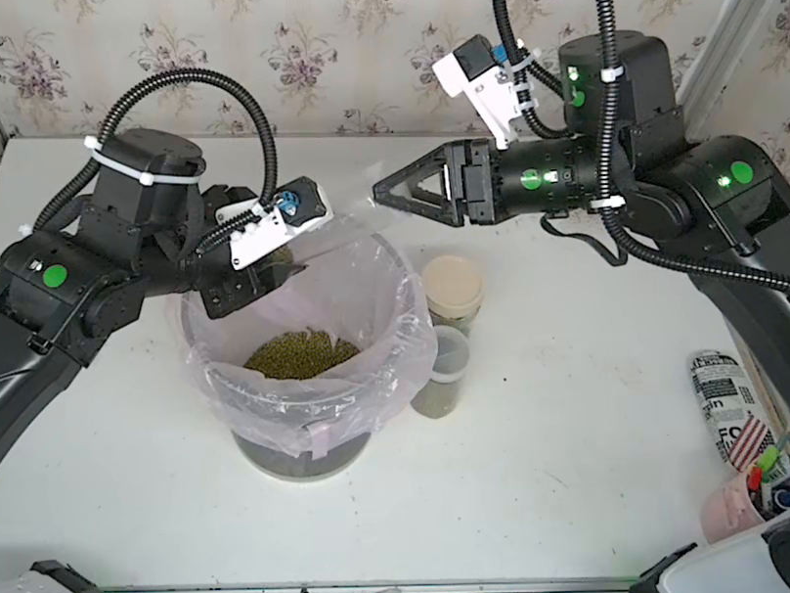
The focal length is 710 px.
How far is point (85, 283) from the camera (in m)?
0.448
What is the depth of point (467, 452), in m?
0.891
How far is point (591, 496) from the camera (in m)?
0.849
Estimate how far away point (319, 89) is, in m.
1.207
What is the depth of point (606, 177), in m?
0.478
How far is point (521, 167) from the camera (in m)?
0.539
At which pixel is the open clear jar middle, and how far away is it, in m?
(439, 398), 0.921 m
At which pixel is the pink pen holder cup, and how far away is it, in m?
(731, 503), 0.762 m
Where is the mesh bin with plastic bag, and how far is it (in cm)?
(303, 378), 66.1 cm
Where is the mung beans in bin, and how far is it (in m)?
(296, 355), 0.933 m
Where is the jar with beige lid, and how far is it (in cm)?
(455, 296), 85.6 cm
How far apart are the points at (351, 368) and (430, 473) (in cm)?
26.3
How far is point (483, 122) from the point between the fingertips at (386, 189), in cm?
10.6
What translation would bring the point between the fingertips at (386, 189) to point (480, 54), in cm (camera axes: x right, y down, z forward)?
6.8, -10.5, -5.5
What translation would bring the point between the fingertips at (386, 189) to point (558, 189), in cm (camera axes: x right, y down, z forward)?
12.3, 0.2, -7.6
